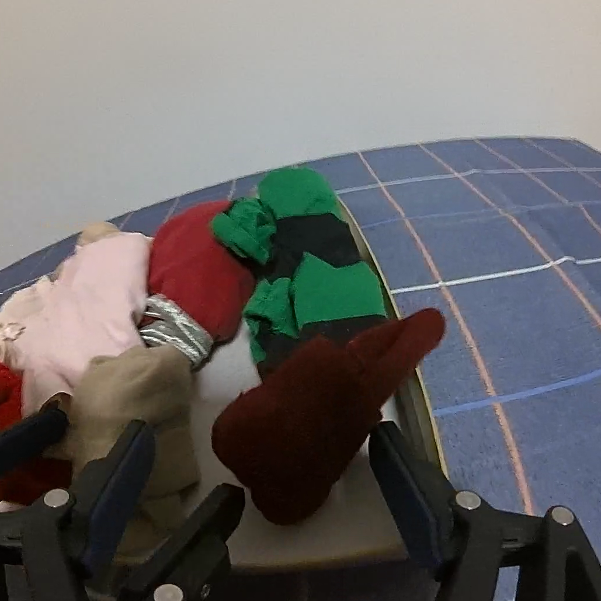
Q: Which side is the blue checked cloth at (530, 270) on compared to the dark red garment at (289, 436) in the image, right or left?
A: right
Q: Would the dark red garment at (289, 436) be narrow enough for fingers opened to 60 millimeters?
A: Yes
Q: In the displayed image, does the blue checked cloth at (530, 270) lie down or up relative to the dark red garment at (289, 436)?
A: up
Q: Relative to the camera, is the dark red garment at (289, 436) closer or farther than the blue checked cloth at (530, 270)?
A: closer
